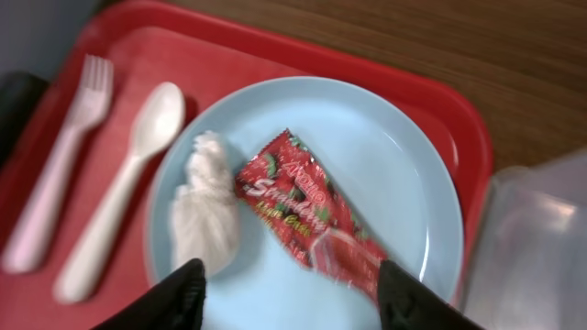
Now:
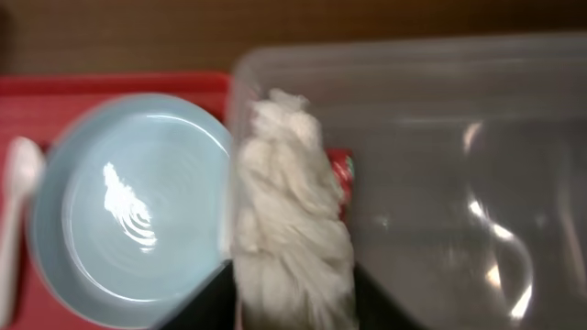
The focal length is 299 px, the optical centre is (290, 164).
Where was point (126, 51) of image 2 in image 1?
[319, 23]
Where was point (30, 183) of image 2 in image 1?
[164, 142]
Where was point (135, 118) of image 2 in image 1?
[316, 109]
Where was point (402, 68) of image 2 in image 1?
out of view
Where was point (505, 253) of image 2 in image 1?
out of view
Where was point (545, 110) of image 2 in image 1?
out of view
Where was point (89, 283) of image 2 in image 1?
hidden
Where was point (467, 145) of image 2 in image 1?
out of view
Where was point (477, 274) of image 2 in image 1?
out of view
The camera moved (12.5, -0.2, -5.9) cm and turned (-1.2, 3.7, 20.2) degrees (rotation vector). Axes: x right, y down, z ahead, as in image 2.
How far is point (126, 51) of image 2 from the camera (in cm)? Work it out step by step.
Same point in image 1: (319, 23)
Lens distortion: small
Corrected for the turn = (319, 23) rotated by (1.2, -3.7, -20.2) degrees = (248, 17)
Disparity in x = 248 - 126 = 122 px
Pixels from centre = 248 - 290 = -42 px
Depth = (focal length * move right - pixels from centre * move ahead) / disparity = (299 * 12.5 - (-42) * (-5.9)) / 122 = (3737.5 - 247.8) / 122 = 3489.7 / 122 = 28.6 cm
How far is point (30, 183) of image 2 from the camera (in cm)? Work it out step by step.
Same point in image 1: (164, 142)
Lens distortion: small
Corrected for the turn = (164, 142) rotated by (1.2, -3.7, -20.2) degrees = (140, 185)
Disparity in x = 140 - 30 = 110 px
Pixels from centre = 140 - 290 = -150 px
Depth = (focal length * move right - pixels from centre * move ahead) / disparity = (299 * 12.5 - (-150) * (-5.9)) / 110 = (3737.5 - 885) / 110 = 2852.5 / 110 = 25.9 cm
